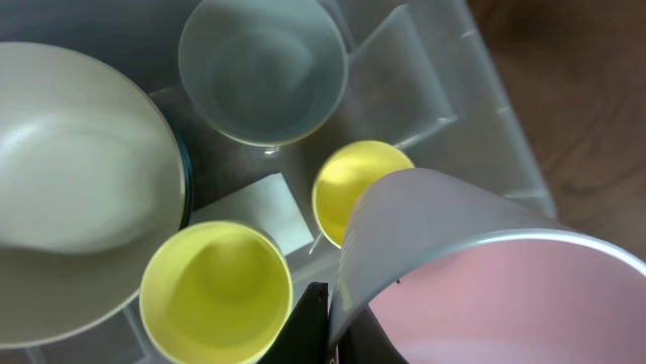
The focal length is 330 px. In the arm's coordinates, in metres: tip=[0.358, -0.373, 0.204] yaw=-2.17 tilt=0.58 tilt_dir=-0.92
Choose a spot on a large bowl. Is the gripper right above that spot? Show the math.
Large bowl: pixel (93, 186)
Spot straight below the gripper: (278, 239)
Error right in the picture ≈ -0.142 m
Error up in the picture ≈ 0.043 m
Picture right, in the arm's axes = (cos(yaw), sin(yaw)) = (cos(-2.17), sin(-2.17)) = (-0.564, -0.826)
Picture up, in the arm's axes = (-sin(yaw), cos(yaw)) = (0.826, -0.564)
Move = error right * picture right + error up * picture up = -0.142 * (-0.564, -0.826) + 0.043 * (0.826, -0.564) = (0.116, 0.093) m
Target = tip + move = (0.358, -0.373) + (0.116, 0.093) = (0.474, -0.280) m
Length of the move = sqrt(0.116^2 + 0.093^2) = 0.149 m
Lined up (within 0.02 m)? 0.149 >= 0.02, so no
